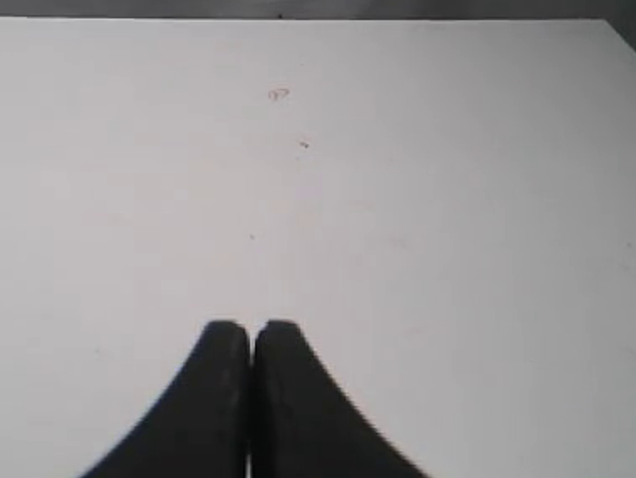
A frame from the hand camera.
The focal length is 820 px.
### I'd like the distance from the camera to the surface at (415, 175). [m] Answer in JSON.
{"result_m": 0.495}

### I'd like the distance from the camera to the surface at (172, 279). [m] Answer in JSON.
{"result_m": 0.403}

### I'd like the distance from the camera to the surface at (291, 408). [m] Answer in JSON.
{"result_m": 0.091}

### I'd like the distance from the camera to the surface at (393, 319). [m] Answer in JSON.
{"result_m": 0.394}

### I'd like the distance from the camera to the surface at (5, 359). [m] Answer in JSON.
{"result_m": 0.352}

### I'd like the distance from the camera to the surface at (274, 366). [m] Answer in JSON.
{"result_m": 0.101}

